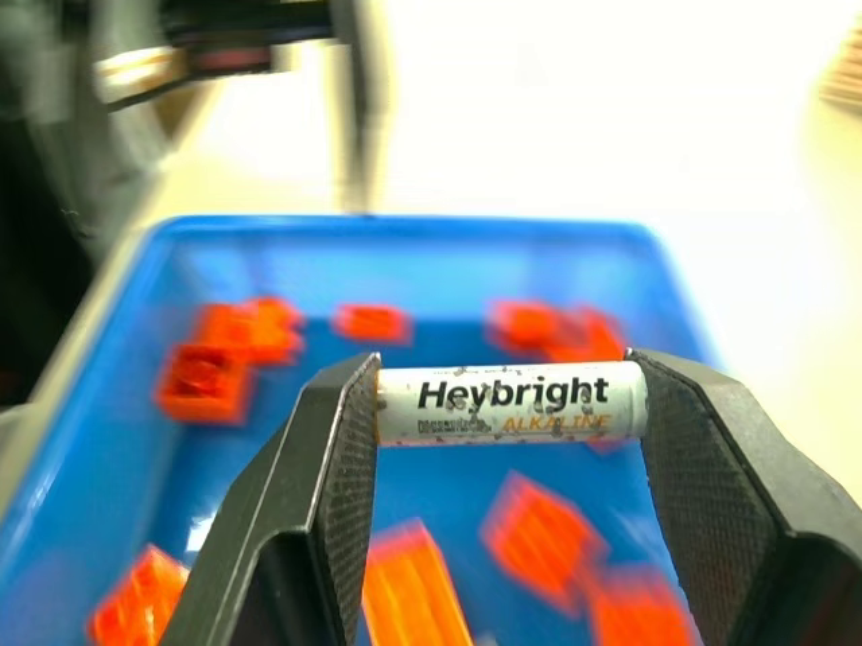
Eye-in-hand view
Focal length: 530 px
1. In the real world, how wide is the orange two-by-three brick @ (536, 534)? I need it in centimeters. Digits only.
3.8
2. Work out how far the orange block @ (411, 606) is from the camera's viewpoint. I need it in centimeters. Digits only.
16.3
3. Give me the depth of the battery @ (540, 403). I need it in centimeters. Digits only.
9.3
